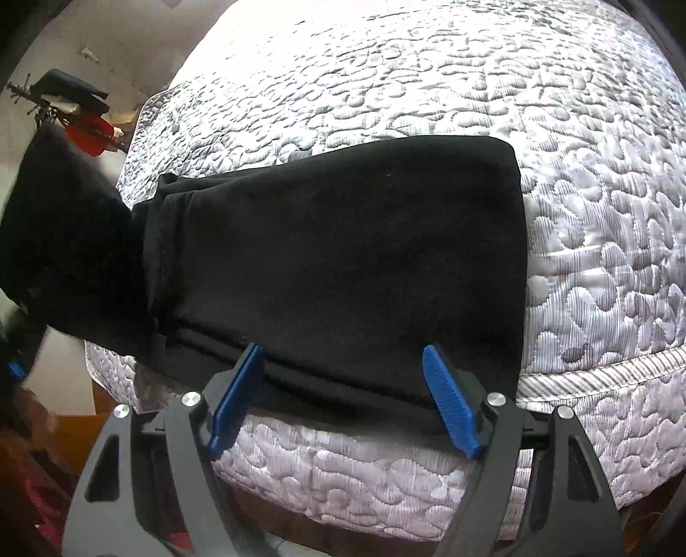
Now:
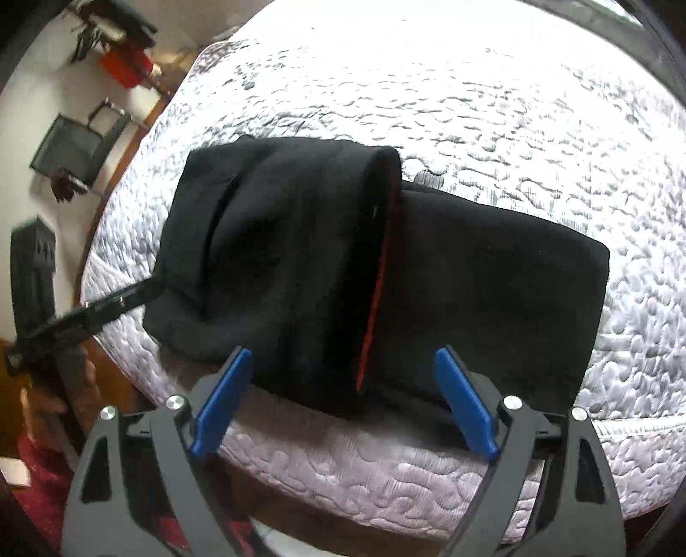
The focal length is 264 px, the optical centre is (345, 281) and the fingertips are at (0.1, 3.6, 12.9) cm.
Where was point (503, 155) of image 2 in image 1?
[371, 103]
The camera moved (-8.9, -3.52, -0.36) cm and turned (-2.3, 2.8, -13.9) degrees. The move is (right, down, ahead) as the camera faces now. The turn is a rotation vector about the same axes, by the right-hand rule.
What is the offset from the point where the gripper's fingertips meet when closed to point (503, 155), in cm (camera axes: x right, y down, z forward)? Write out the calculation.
Same point in image 1: (371, 103)
Lens distortion: too large to triangulate
Estimated depth ~ 18.0 cm
Right of the camera ~ 13.7 cm
Down from the camera ~ -11.0 cm
From the fingertips = (right, down, depth) - fingertips = (13.7, -11.0, 18.0) - (0.1, 3.6, 12.9) = (13.6, -14.6, 5.1) cm
If I closed now, would that point be between the fingertips? no
